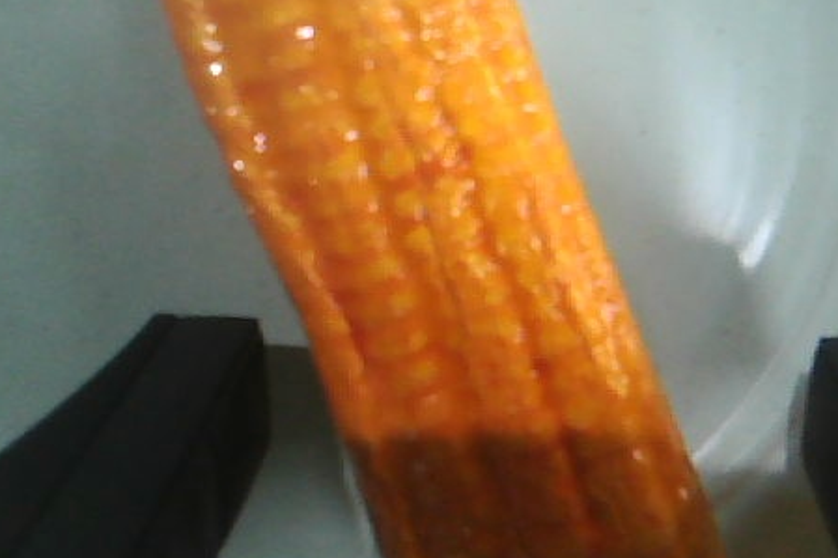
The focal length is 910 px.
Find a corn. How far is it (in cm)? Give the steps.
Position in the image: (419, 241)
Edge pixels: (281, 272), (572, 161)
Apparent span = sqrt((572 - 281)^2 + (272 - 161)^2) = 311 px
Actual span ≈ 3.5 cm
Depth = focal length * actual span / apparent span = 910 * 3.5 / 311 = 10.2 cm
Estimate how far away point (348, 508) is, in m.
0.140
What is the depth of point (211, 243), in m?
0.135
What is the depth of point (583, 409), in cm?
10.3
